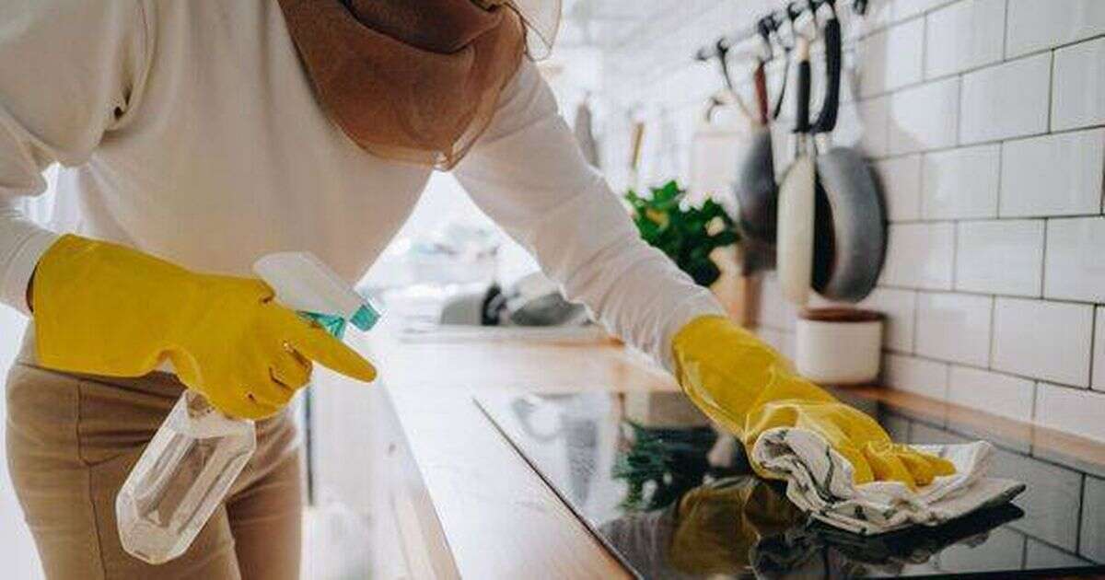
Tell me the width of the white ceramic canister located at column 839, row 344 in the real world. I need it in mm. A rough figure will do. Tell me briefly. About 104 mm across.
I need the width of the spray bottle located at column 216, row 435. I need it in mm. A rough figure will do. Tell me briefly. I'd estimate 75 mm.
Guess how far the hanging utensil located at column 797, row 195 is from the lens. I need it in mm. A rough figure will do. Tell me briefly. That's 1718 mm.
Before I go further, how long is the hanging utensil located at column 797, row 195, in mm? A rough figure will do. Tell me briefly. I'd guess 337 mm.
